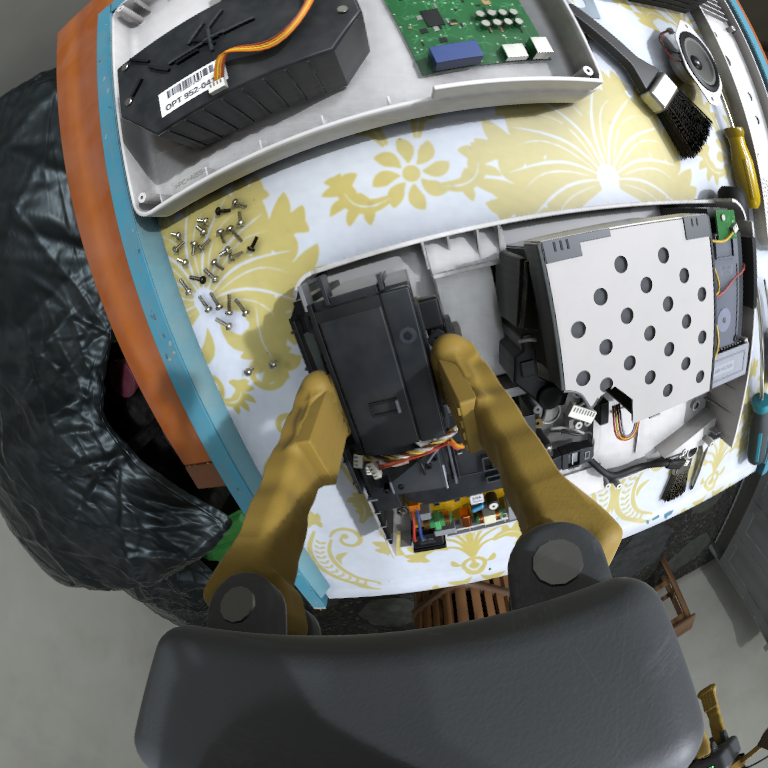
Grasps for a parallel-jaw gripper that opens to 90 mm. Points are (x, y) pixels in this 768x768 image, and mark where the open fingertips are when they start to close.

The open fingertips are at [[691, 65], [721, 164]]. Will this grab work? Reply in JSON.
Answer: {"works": false, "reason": "finger_hits_object"}

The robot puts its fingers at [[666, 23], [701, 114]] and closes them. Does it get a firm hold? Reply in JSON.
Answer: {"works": true}

